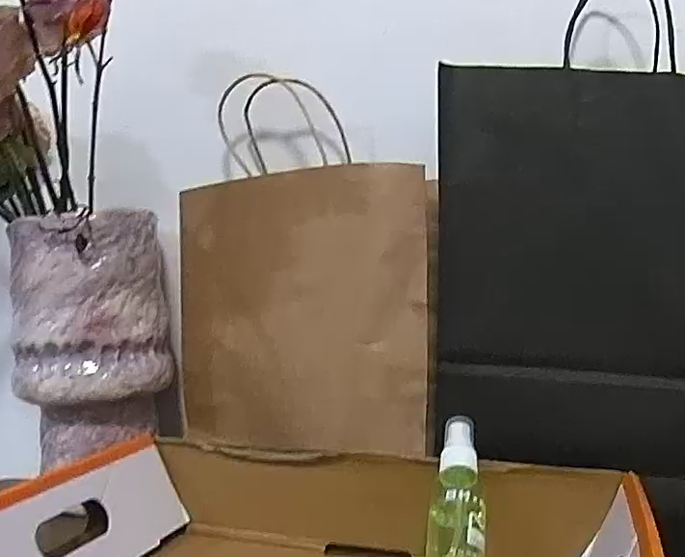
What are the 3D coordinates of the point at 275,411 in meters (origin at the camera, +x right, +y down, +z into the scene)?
(-0.050, 0.098, 0.523)

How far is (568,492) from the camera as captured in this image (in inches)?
15.87

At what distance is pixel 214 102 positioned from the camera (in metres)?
0.616

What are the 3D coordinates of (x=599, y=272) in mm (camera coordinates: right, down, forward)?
(161, -11, 434)

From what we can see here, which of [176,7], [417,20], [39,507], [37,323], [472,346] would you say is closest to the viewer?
[39,507]

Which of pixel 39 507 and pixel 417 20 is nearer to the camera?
pixel 39 507

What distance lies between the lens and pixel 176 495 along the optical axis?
1.586ft

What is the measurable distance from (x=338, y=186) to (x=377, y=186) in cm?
2.8

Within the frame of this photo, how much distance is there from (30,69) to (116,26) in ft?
0.603

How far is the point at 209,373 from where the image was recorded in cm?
55.9

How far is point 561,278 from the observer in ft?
1.445

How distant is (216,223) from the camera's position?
22.51 inches

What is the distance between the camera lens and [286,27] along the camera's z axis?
1.965 ft

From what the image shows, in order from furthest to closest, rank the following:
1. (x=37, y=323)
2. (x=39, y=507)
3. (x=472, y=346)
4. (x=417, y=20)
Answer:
(x=417, y=20) → (x=37, y=323) → (x=472, y=346) → (x=39, y=507)

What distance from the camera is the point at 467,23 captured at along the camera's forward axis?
56.1 centimetres

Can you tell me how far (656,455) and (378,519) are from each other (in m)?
0.187

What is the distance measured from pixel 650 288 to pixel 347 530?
25.3cm

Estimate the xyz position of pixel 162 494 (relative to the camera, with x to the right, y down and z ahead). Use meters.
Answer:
(-0.125, 0.148, 0.470)

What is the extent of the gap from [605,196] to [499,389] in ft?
0.471

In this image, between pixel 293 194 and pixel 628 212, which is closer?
pixel 628 212

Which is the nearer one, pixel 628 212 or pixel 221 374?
pixel 628 212

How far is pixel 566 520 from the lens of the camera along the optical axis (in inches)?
15.87

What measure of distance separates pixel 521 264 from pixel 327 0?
29.8cm
